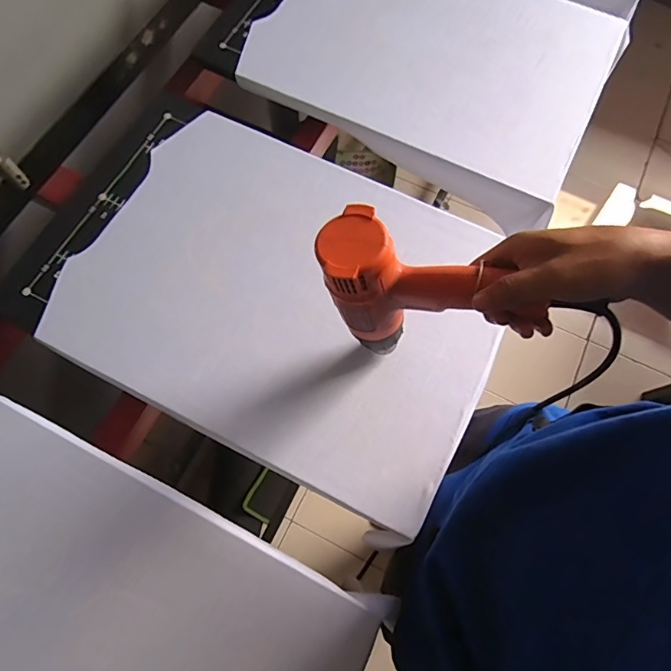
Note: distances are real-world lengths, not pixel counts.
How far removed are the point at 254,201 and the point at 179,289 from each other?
165mm

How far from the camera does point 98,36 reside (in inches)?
32.55

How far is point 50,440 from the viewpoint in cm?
52.1

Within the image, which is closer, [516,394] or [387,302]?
[387,302]

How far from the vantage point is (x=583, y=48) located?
73.7 cm

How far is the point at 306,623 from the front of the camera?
47.7cm

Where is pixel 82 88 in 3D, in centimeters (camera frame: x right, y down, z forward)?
(-46.1, -44.9, 82.7)

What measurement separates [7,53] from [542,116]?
87.3 cm

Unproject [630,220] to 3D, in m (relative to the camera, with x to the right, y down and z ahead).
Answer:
(1.135, -0.443, 1.747)

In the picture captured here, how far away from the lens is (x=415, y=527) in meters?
0.491

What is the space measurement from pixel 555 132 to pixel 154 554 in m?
0.792

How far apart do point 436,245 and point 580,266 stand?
34.6 cm

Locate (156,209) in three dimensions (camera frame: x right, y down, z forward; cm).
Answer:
(-24.7, -17.4, 62.9)

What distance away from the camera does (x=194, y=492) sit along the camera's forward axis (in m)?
1.069

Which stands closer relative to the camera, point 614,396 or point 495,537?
point 495,537

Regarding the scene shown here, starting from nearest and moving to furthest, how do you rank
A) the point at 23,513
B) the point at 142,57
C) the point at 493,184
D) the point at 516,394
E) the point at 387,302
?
the point at 387,302, the point at 23,513, the point at 493,184, the point at 142,57, the point at 516,394

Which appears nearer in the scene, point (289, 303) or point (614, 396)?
point (289, 303)

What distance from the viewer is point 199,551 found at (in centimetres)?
49.4

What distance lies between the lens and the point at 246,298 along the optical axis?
592mm

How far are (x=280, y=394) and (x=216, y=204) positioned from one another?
11.38 inches

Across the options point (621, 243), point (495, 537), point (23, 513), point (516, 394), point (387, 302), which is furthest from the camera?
point (516, 394)

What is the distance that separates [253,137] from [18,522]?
22.45 inches

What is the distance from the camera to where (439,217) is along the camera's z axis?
2.070 ft
